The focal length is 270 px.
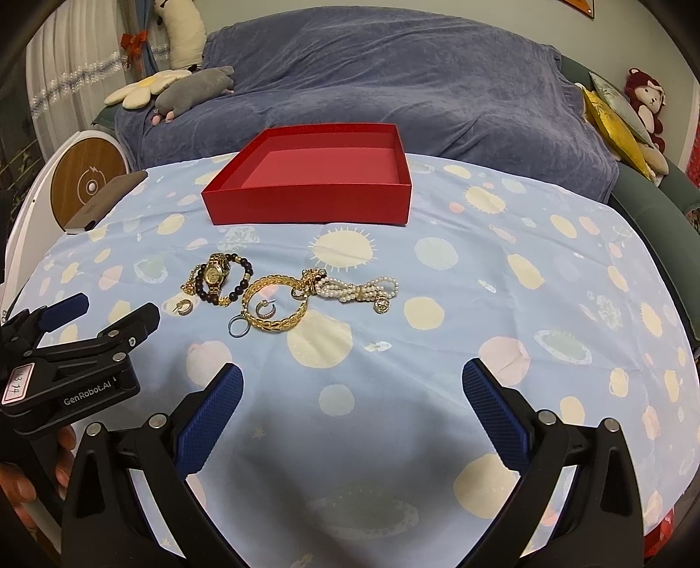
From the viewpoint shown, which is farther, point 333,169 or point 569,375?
point 333,169

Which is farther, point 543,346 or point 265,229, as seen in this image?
point 265,229

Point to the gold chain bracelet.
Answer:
[280,306]

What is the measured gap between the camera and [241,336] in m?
0.202

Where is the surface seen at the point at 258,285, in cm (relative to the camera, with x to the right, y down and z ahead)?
(-8.4, 0.1, 23.6)

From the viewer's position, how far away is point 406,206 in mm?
269

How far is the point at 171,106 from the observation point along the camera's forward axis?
0.806m

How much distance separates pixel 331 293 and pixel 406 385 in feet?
0.317

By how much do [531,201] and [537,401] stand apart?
12.66 inches

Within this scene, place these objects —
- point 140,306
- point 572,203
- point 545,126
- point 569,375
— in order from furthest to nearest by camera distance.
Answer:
point 545,126 > point 572,203 > point 140,306 > point 569,375

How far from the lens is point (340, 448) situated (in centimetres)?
14.7

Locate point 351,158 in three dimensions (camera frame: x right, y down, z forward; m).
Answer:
(0.003, -0.205, 0.408)

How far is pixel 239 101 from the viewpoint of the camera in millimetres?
838

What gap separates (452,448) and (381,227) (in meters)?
0.227

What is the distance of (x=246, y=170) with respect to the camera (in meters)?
0.372

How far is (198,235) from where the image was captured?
11.44 inches

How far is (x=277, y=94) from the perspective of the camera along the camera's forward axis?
900mm

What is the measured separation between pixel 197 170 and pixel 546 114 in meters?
1.292
